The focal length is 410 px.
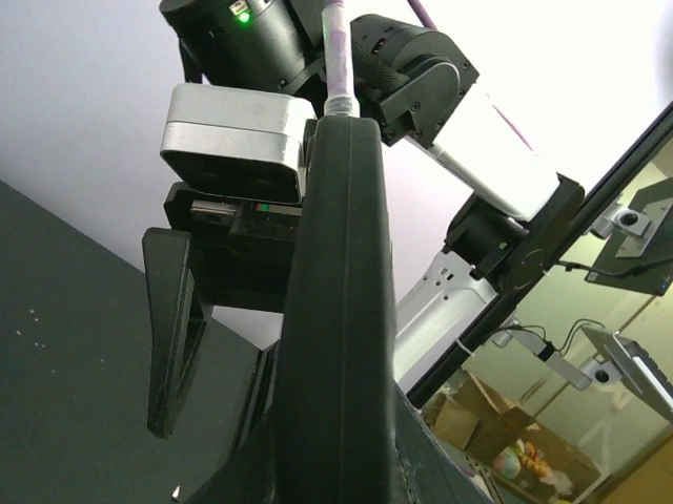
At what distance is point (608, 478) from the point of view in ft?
10.154

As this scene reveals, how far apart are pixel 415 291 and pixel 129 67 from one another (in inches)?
22.78

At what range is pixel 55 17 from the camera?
0.633 m

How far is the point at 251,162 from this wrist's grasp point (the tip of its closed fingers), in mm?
77

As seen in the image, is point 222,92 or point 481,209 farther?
point 481,209

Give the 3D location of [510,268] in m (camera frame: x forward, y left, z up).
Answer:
(0.400, -0.168, -0.013)

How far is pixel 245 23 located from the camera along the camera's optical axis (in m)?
0.182

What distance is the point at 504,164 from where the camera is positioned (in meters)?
0.333

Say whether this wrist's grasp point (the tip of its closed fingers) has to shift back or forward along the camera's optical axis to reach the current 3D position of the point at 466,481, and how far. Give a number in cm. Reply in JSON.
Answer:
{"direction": "back", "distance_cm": 4.1}

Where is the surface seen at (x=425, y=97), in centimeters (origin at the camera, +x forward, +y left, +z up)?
(23.3, -5.0, 9.0)

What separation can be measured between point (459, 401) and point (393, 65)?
119.28 inches

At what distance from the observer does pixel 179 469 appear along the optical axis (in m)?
0.419

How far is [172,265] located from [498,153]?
0.862 ft

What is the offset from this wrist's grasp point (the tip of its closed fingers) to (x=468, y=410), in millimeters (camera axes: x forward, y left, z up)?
(2822, -926, -1069)

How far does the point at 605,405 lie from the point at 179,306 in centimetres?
359.1

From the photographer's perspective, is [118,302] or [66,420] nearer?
[66,420]

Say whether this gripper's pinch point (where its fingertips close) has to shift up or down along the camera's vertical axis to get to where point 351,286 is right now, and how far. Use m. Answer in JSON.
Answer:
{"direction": "up", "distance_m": 0.028}

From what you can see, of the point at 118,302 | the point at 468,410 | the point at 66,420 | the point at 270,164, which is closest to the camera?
the point at 270,164

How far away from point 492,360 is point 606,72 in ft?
8.123

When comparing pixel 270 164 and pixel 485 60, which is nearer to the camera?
pixel 270 164

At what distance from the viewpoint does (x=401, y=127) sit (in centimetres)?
24.4

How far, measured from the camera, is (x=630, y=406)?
9.709ft

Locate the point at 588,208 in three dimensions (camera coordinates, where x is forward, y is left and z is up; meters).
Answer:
(0.733, -0.448, 0.083)

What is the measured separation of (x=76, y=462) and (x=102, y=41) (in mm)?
611

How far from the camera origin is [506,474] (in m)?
3.062

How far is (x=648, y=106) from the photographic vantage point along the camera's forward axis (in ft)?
2.330

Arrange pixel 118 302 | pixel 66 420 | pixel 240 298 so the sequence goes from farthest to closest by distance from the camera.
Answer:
1. pixel 118 302
2. pixel 66 420
3. pixel 240 298
